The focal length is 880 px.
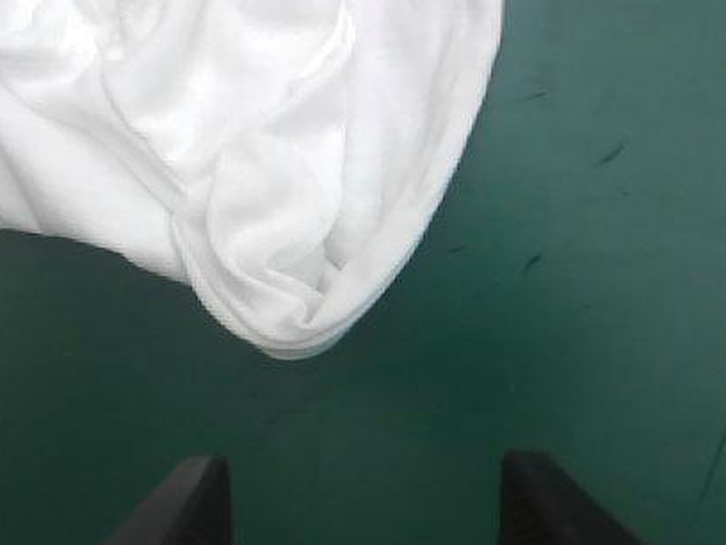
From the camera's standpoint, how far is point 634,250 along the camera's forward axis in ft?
0.714

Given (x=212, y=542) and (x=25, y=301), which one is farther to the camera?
(x=25, y=301)

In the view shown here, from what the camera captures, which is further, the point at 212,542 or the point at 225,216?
the point at 225,216

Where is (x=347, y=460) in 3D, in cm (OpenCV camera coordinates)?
(-0.4, 4.9, 22.9)

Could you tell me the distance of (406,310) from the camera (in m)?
0.224

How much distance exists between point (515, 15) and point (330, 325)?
0.286 ft

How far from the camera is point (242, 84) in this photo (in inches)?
8.54

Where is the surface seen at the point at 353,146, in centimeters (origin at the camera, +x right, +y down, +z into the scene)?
(-0.2, -3.0, 21.4)

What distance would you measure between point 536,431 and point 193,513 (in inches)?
5.54

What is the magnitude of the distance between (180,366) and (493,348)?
82mm

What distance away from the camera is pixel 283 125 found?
0.216 m

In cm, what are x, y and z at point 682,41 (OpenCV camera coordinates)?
(7.6, -5.5, 21.3)

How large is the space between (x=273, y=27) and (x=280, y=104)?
0.73 inches

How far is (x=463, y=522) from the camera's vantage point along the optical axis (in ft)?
0.745

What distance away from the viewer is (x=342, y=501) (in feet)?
0.754

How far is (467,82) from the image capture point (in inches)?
8.36

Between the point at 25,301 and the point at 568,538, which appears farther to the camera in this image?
the point at 25,301

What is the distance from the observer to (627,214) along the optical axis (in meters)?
0.217

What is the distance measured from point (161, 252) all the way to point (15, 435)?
0.066m

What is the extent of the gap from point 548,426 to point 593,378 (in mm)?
17

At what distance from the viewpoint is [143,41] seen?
0.716ft
